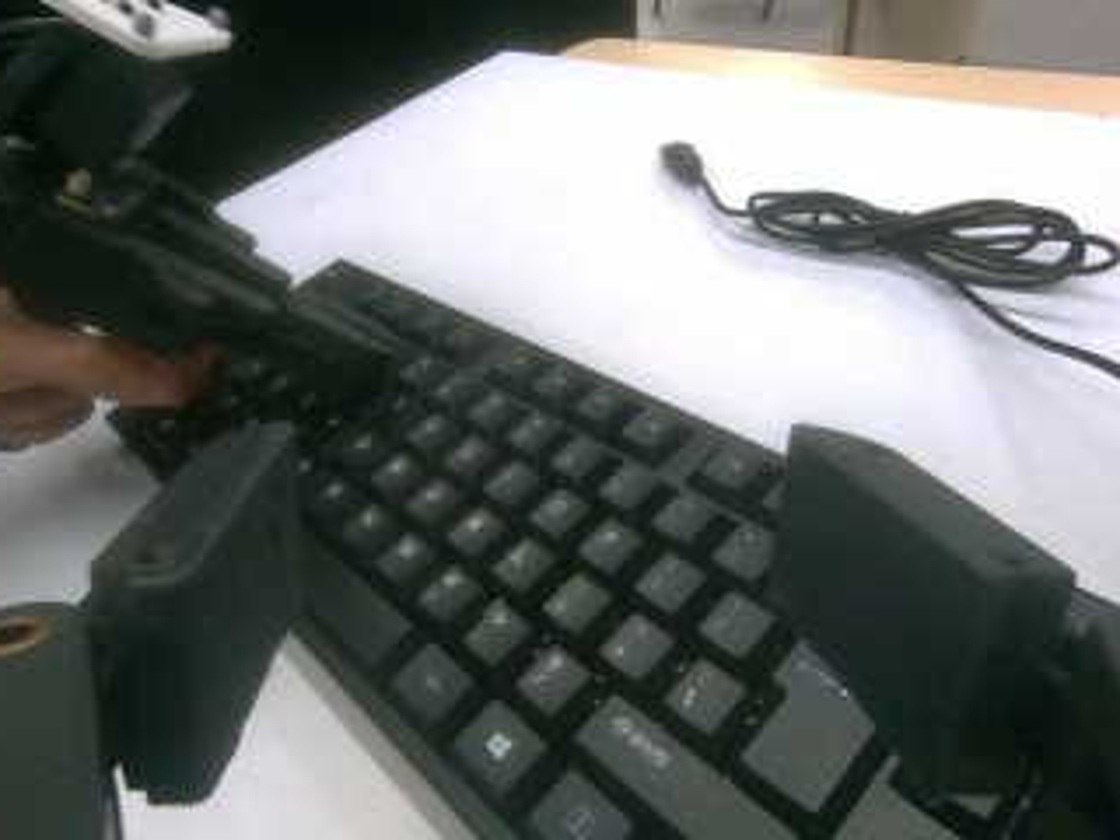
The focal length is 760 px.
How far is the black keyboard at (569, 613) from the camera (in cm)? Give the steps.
Physical span ≈ 12.6 cm
Edges: (407, 758), (760, 444)
Apparent span = √((760 − 407)² + (758 − 444)²) = 472 px
Distance = focal length × physical span ÷ apparent span = 760 × 12.6 ÷ 472 = 20.3 cm
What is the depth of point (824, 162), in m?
0.368
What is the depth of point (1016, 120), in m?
0.358
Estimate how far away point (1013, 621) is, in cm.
6.6
